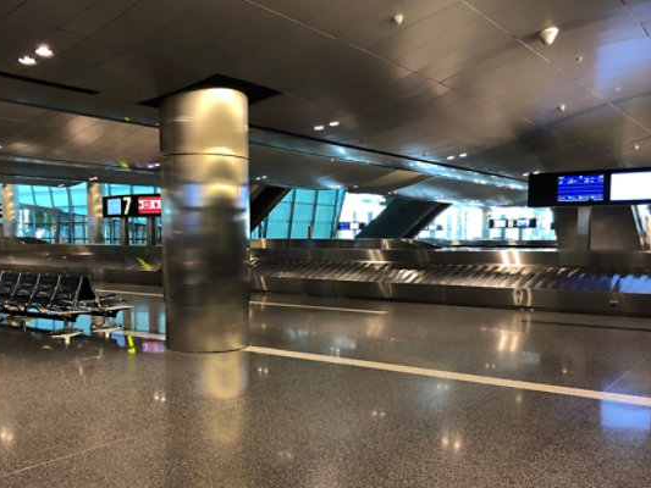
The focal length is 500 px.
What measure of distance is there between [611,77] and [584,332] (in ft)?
16.3

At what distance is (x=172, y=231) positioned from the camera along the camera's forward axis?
7.04 metres

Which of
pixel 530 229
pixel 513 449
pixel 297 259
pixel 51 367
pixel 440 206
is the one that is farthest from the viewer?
pixel 530 229

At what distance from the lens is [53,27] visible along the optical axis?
17.6 feet

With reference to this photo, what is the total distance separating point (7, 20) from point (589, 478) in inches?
263

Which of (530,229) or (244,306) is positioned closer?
(244,306)

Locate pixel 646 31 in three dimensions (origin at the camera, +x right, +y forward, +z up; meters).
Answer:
(4.66, 7.30, 3.10)

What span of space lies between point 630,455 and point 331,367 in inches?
128

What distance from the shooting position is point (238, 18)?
5.52m

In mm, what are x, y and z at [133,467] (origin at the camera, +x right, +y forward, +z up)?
(-1338, 3434, -1563)

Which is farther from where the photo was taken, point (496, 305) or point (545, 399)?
point (496, 305)

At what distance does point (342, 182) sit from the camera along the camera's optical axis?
26991 mm

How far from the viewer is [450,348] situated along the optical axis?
7.10 metres

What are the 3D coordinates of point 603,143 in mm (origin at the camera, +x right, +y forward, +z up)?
(9116, 16424, 3300)

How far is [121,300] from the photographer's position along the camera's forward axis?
29.8ft

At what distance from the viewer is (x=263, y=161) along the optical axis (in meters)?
20.5

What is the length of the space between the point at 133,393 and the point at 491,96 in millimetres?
8657

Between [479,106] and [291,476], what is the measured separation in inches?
379

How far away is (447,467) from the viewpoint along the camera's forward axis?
345 centimetres

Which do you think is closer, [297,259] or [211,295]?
[211,295]

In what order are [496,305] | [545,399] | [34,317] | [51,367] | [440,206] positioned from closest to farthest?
[545,399] → [51,367] → [34,317] → [496,305] → [440,206]

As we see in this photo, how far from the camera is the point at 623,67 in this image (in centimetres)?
899

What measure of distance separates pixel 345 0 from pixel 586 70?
225 inches
